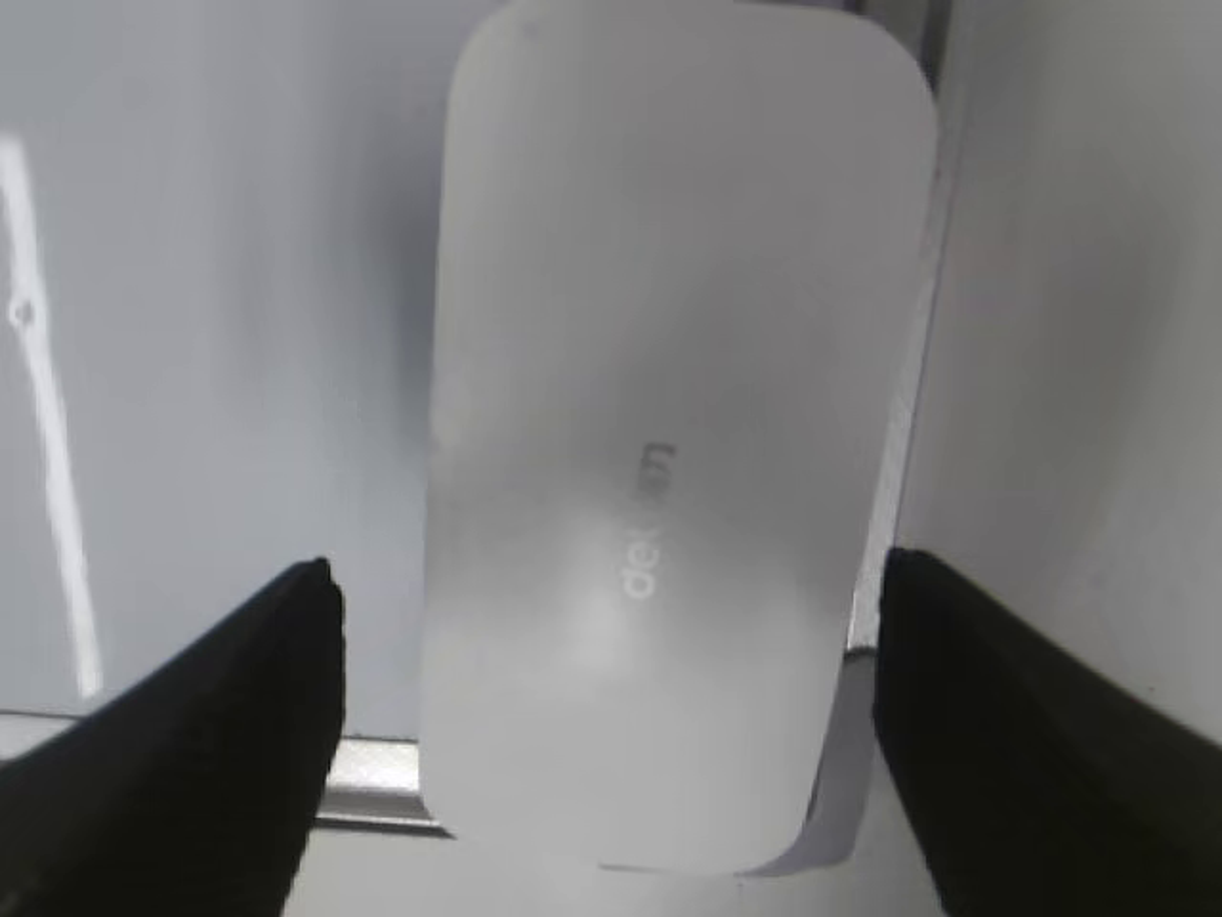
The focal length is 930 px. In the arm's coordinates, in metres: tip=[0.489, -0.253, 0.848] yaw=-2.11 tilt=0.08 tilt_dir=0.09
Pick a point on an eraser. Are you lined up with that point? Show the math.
Eraser: pixel (669, 440)
Where the gripper would land: (609, 548)
Error right in the image ≈ 0.009 m
Error up in the image ≈ 0.017 m
Image right, in the arm's axes = (cos(yaw), sin(yaw)) = (cos(-2.11), sin(-2.11)) = (-0.513, -0.858)
Image up, in the arm's axes = (-sin(yaw), cos(yaw)) = (0.858, -0.513)
Move = error right × image right + error up × image up = 0.009 × (-0.513, -0.858) + 0.017 × (0.858, -0.513) = (0.010, -0.016) m
New position = tip + move = (0.489, -0.253) + (0.010, -0.016) = (0.499, -0.269) m
Length of the move = √(0.010² + (-0.016)²) = 0.019 m
Lined up (within 0.02 m)? 0.019 < 0.02, so yes
